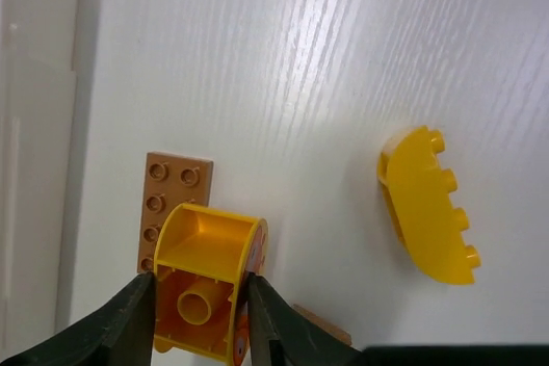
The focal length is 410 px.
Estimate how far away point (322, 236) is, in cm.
19.4
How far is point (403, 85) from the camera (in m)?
0.17
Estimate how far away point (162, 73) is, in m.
0.20
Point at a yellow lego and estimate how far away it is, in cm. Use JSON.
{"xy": [418, 186], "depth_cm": 15.2}
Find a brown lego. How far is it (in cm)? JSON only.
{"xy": [176, 180], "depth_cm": 19.8}
